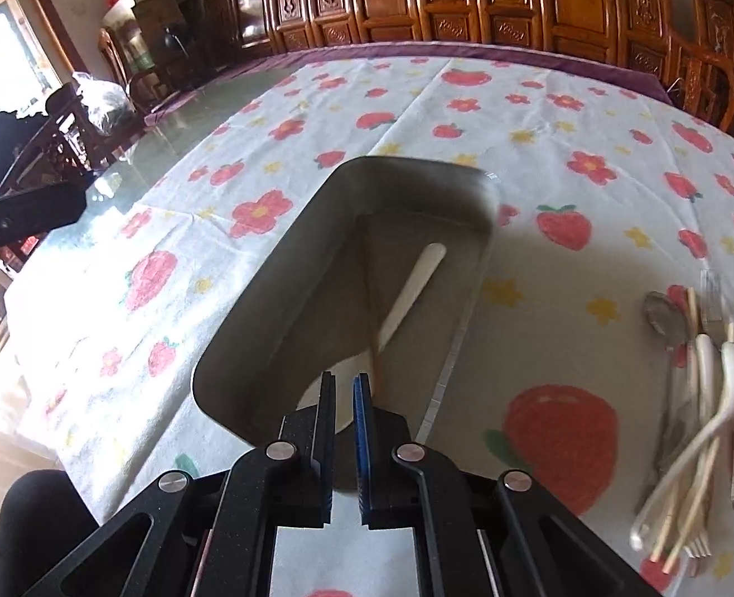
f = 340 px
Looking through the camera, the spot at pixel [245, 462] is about 3 inches away.
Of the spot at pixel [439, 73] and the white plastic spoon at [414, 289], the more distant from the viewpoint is the spot at pixel [439, 73].
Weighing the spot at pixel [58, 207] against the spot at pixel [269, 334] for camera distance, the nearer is the spot at pixel [58, 207].
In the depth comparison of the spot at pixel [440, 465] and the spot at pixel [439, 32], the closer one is the spot at pixel [440, 465].
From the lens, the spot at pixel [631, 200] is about 10 inches away.
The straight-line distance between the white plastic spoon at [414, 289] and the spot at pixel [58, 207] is 8 inches.
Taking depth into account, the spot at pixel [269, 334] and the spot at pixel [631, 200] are 13 inches apart.
